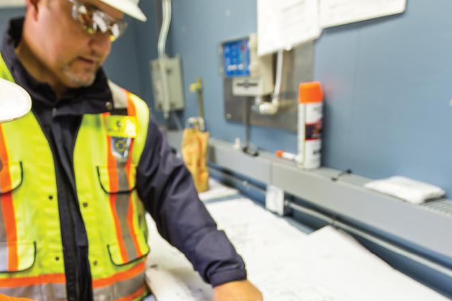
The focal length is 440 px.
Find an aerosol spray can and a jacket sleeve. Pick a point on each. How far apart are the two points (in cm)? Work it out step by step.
Aerosol spray can: at (310, 125), depth ≈ 116.7 cm
Jacket sleeve: at (184, 212), depth ≈ 105.4 cm
Difference across the image ≈ 40.6 cm
Depth difference = 116.7 − 105.4 = 11.3 cm
Straight-line distance = √(difference across the image² + depth difference²) = √(40.6² + 11.3²) = 42.1 cm
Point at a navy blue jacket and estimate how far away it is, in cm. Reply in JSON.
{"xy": [152, 192], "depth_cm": 109.8}
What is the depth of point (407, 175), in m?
0.99
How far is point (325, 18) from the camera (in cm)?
109.3
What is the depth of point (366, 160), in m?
1.08
